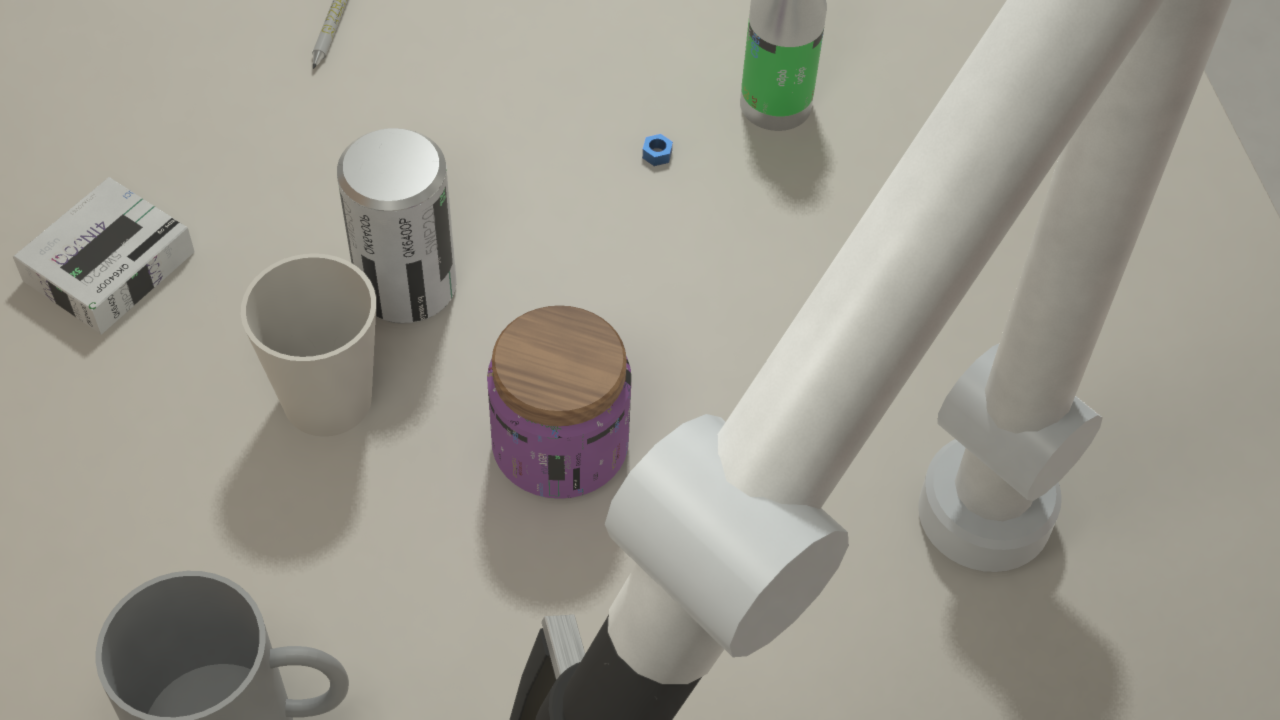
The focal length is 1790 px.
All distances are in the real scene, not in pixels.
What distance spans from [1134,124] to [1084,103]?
5.75 inches

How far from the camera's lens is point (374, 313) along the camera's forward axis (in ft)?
3.440

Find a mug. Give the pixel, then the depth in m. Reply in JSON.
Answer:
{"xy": [202, 655], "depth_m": 1.009}

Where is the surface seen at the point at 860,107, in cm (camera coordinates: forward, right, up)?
(128.8, 15.8, 18.1)

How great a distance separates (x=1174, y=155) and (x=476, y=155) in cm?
49.3

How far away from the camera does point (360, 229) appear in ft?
3.583

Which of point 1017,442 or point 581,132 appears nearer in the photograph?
point 1017,442

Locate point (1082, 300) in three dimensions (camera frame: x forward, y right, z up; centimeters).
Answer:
(87.5, 21.6, 2.9)

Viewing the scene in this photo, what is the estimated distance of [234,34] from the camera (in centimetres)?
131.2

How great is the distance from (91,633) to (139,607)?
0.371 feet

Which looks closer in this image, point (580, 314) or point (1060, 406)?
point (1060, 406)

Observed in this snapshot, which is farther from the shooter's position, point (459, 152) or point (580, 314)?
point (459, 152)

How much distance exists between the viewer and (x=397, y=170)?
3.547 feet

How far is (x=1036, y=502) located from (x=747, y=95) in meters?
0.372

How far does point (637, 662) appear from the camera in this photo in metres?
0.698

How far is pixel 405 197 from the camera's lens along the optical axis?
106.9 centimetres

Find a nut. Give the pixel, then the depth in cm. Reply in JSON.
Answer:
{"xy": [659, 144], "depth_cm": 125.6}

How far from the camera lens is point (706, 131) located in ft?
4.168

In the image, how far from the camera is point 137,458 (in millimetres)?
1102
